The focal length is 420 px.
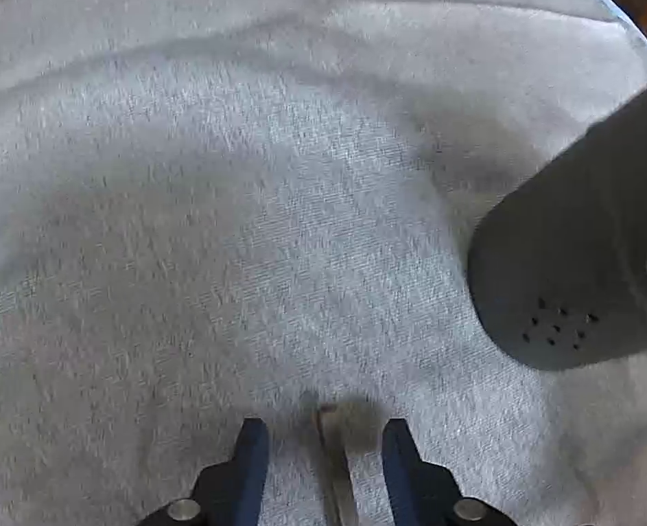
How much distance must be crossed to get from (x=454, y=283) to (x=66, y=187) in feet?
0.485

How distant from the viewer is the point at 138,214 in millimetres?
135

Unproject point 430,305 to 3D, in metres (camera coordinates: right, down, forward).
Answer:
(0.038, 0.015, 0.148)

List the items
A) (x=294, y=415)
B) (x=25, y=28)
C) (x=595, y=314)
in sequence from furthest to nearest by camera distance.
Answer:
(x=25, y=28) → (x=294, y=415) → (x=595, y=314)

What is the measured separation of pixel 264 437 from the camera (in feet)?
0.355

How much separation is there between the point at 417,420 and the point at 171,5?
0.709 ft

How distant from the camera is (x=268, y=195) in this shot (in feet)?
0.485

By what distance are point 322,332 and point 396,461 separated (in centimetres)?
5.1

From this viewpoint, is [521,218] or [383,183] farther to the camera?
[383,183]

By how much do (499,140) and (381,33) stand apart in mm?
81

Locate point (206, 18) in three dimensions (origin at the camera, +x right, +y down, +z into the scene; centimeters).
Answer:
(-5.5, -11.9, 17.3)

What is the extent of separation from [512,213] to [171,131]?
0.126 m

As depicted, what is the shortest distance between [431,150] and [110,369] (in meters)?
0.149

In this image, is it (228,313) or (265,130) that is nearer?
(228,313)

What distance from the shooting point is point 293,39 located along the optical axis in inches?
7.01

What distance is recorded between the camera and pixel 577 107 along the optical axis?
0.221 meters

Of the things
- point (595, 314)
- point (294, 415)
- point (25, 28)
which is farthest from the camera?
point (25, 28)

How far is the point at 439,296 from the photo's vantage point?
15.0 centimetres

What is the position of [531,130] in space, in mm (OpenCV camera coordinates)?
(109, -73, 197)

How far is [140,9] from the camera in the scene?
0.169m

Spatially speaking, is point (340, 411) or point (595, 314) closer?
point (595, 314)

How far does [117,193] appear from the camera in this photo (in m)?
0.135

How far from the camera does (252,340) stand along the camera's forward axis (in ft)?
0.425
